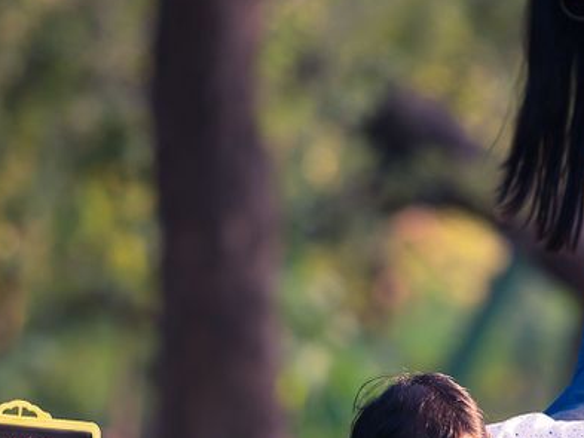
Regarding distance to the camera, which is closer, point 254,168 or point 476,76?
point 254,168

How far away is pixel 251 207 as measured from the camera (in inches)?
948

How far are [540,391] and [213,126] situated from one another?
147ft

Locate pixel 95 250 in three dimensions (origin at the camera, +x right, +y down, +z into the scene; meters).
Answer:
(-1.78, 0.28, 35.40)

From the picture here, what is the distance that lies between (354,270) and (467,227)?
9.97 m

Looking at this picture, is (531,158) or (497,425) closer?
(497,425)

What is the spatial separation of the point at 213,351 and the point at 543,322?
45.1 m

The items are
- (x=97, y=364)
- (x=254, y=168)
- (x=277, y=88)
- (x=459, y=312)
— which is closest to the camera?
(x=254, y=168)

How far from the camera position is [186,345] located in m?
24.0

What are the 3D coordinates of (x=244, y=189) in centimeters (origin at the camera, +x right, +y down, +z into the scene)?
(-29, -18, 2396)

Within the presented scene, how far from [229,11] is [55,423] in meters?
15.0

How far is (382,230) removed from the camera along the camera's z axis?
125 feet

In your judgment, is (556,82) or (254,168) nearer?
(556,82)

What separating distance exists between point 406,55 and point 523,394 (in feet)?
106

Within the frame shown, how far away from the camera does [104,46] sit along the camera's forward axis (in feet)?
103

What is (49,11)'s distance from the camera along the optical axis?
3075 cm

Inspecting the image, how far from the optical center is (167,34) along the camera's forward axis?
23.8m

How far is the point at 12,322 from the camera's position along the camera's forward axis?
117 feet

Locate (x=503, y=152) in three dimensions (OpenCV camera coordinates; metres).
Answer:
(1.70, -0.54, 31.44)

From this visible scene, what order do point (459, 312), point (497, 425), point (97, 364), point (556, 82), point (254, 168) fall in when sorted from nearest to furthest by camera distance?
point (497, 425)
point (556, 82)
point (254, 168)
point (97, 364)
point (459, 312)

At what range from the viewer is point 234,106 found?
23.8 meters

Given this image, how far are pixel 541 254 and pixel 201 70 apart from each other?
5.78 m

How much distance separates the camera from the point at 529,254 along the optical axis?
3098cm
